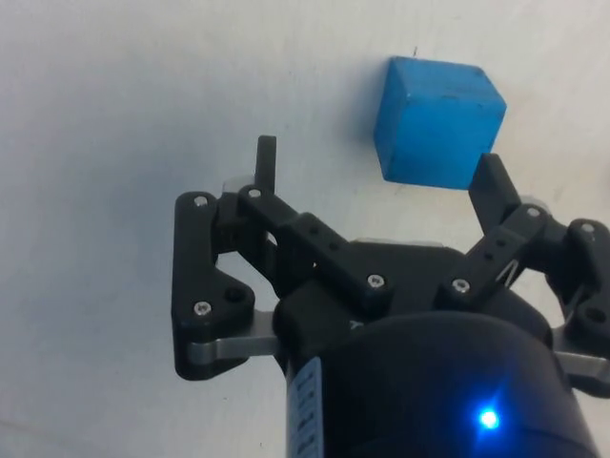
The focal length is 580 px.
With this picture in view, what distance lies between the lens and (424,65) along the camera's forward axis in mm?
305

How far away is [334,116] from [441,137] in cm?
7.3

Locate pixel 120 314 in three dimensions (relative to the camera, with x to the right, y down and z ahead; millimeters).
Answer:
(-135, 54, 421)

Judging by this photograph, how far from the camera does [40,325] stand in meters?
0.427

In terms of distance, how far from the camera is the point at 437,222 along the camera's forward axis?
0.379 m

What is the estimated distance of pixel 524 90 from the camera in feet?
1.067

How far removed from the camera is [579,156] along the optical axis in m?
0.352

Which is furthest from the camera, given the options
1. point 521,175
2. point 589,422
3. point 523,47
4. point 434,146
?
point 589,422

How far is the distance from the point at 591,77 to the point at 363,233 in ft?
0.520

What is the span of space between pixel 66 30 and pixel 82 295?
7.34 inches

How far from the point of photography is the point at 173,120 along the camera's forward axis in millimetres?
331

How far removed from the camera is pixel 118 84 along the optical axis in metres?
0.317

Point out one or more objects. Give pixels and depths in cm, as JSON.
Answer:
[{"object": "blue cube", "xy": [437, 121], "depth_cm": 27.8}]

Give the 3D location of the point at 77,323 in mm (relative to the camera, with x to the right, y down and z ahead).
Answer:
(-167, 62, 426)

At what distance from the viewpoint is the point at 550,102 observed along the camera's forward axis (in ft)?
1.084

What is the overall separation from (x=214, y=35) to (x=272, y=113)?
51 millimetres

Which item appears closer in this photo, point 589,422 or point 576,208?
point 576,208

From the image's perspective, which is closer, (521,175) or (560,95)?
(560,95)
